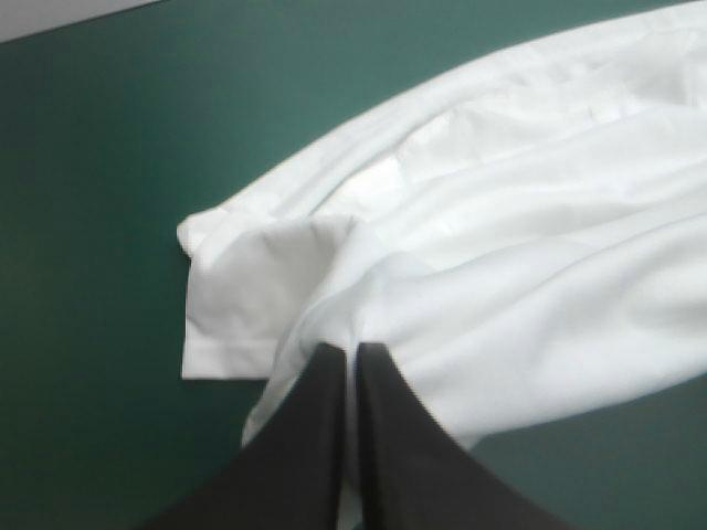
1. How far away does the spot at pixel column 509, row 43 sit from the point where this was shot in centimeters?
38.0cm.
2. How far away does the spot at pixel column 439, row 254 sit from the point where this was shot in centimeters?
27.6cm.
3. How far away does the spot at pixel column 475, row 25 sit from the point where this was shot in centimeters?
38.5cm.
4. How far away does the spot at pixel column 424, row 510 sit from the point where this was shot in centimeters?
6.1cm.
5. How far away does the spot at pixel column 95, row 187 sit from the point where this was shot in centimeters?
32.9cm.
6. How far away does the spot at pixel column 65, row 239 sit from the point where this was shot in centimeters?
31.6cm.
